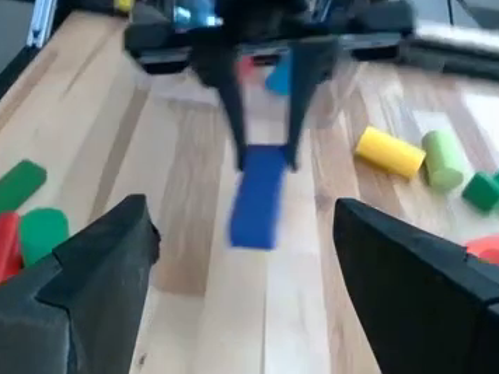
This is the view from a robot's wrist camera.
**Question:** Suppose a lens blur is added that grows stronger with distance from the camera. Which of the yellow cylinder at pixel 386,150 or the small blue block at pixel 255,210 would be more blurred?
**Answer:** the yellow cylinder

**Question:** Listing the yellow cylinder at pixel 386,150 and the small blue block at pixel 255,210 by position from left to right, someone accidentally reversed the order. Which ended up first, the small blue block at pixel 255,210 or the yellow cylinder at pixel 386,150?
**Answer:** the yellow cylinder

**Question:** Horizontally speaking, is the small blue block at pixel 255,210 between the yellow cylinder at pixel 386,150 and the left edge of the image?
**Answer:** yes

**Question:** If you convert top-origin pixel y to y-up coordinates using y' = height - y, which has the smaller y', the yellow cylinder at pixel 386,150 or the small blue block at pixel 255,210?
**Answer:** the small blue block

